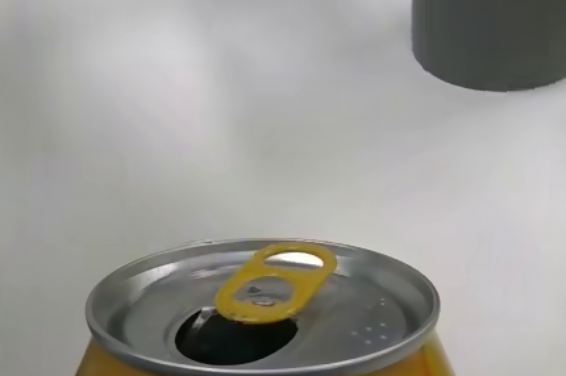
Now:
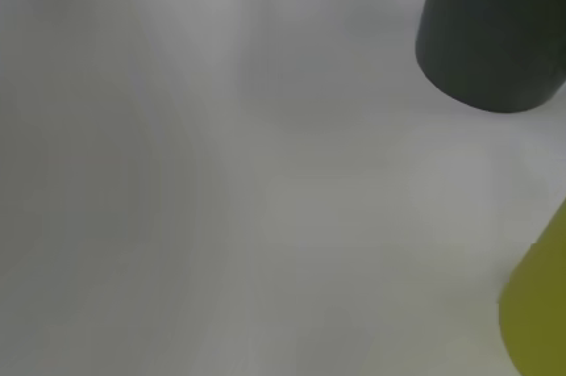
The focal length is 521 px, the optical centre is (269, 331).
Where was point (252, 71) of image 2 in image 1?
[253, 142]
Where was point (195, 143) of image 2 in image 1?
[223, 238]
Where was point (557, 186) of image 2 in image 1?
out of view
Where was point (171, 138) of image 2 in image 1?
[194, 242]
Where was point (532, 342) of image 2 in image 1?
out of view
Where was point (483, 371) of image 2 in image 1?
out of view
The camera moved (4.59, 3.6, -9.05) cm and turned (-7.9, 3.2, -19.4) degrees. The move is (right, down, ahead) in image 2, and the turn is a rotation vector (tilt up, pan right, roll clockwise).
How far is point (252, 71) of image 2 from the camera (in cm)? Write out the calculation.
Same point in image 1: (253, 142)
Lens distortion: small
Without the rotation = (253, 142) rotated by (7.9, -3.2, 19.4) degrees = (303, 58)
Parallax in x = 303 - 252 = 51 px
Pixels from centre = 303 - 269 = 34 px
Depth = (focal length * move right - pixels from centre * move ahead) / parallax = (521 * 4.59 - 34 * (-9.05)) / 51 = (2391.39 - (-307.7)) / 51 = 2699.09 / 51 = 52.9 cm
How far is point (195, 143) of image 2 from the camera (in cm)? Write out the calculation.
Same point in image 1: (223, 238)
Lens distortion: small
Without the rotation = (223, 238) rotated by (7.9, -3.2, 19.4) degrees = (239, 147)
Parallax in x = 239 - 195 = 44 px
Pixels from centre = 239 - 269 = -30 px
Depth = (focal length * move right - pixels from centre * move ahead) / parallax = (521 * 4.59 - (-30) * (-9.05)) / 44 = (2391.39 - 271.5) / 44 = 2119.89 / 44 = 48.2 cm
